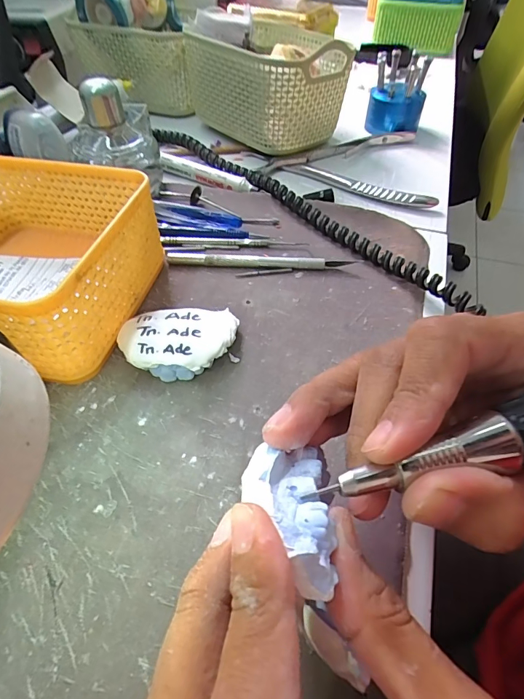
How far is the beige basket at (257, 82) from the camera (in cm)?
41.8
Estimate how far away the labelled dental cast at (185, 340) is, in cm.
23.9
